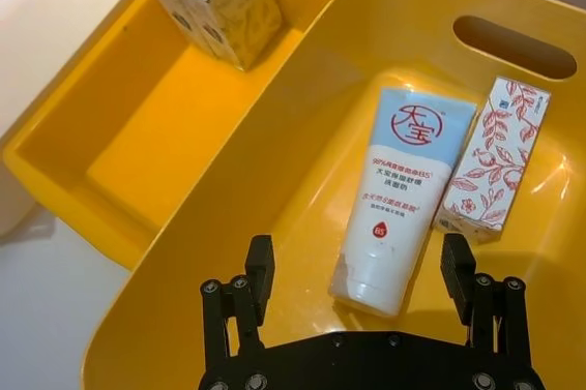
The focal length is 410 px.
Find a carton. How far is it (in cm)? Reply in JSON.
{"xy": [494, 154], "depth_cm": 24.6}
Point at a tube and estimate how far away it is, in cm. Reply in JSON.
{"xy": [399, 197], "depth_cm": 27.2}
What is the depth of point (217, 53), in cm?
36.2
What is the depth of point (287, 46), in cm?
37.2
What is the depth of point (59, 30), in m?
0.428
